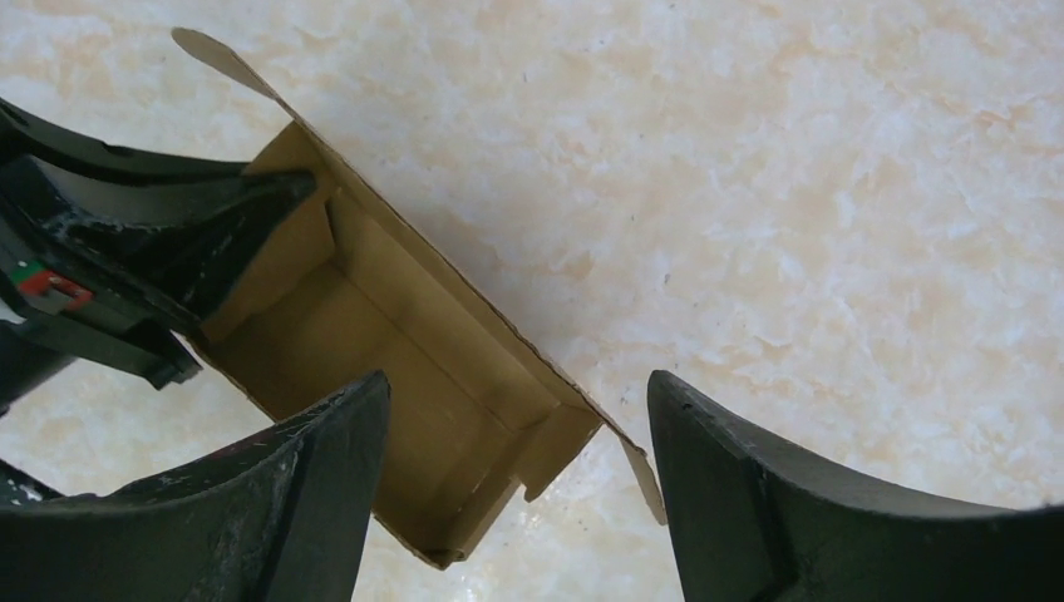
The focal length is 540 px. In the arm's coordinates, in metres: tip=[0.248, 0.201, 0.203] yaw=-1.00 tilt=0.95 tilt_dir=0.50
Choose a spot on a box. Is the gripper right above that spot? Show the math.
Box: at (353, 301)
Going straight down, the gripper lands at: (492, 361)
Gap right in the picture: about -0.083 m
Gap up in the picture: about 0.035 m
Picture right, in the arm's axes = (cos(yaw), sin(yaw)) = (cos(-1.00), sin(-1.00)) = (0.540, -0.841)
Picture up, in the arm's axes = (-sin(yaw), cos(yaw)) = (0.841, 0.540)
Move = gap right * picture right + gap up * picture up = -0.083 * (0.540, -0.841) + 0.035 * (0.841, 0.540) = (-0.015, 0.089) m
Target = tip + move = (0.248, 0.201) + (-0.015, 0.089) = (0.233, 0.290) m
Length of the move = sqrt((-0.015)^2 + 0.089^2) = 0.090 m
Lined up (within 0.02 m)? 0.090 >= 0.02, so no
